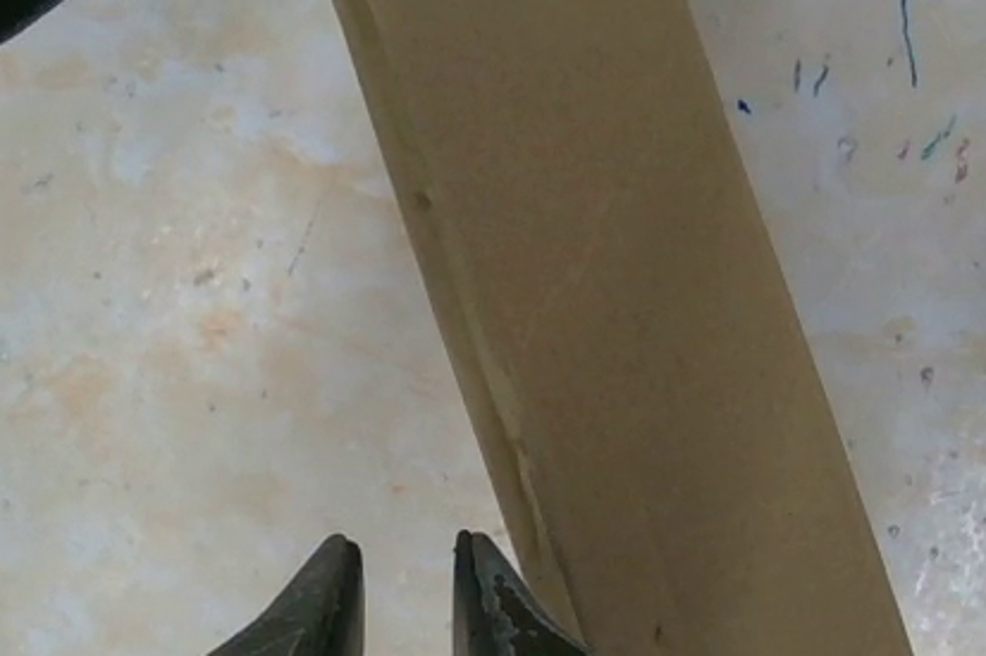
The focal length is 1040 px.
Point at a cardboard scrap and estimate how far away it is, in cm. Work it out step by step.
Pixel: (586, 225)
Edges: (449, 348), (768, 240)
Size in pixels = √((768 - 449)² + (348 - 240)²) = 337 px
Real size ≈ 5.2 cm
Depth = focal length · real size / size in pixels = 1040 · 5.2 / 337 = 16.0 cm
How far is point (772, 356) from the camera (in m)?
0.158
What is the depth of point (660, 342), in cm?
15.5
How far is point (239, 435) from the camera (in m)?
0.290
